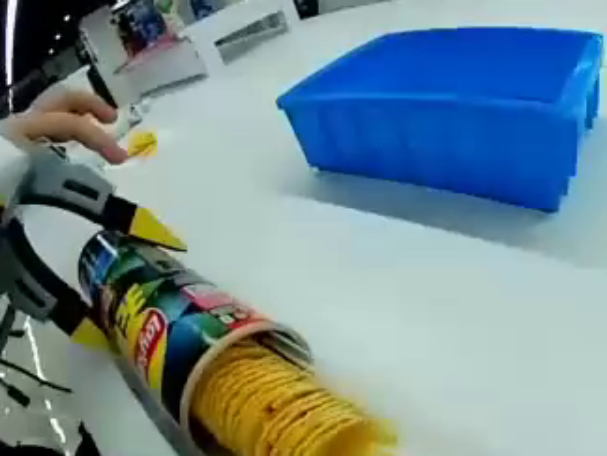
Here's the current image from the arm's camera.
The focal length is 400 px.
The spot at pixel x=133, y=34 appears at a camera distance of 1.316 meters.
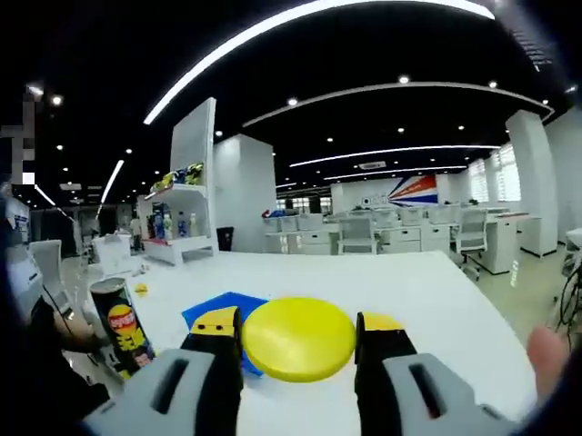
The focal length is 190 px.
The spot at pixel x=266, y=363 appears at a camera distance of 0.064 meters.
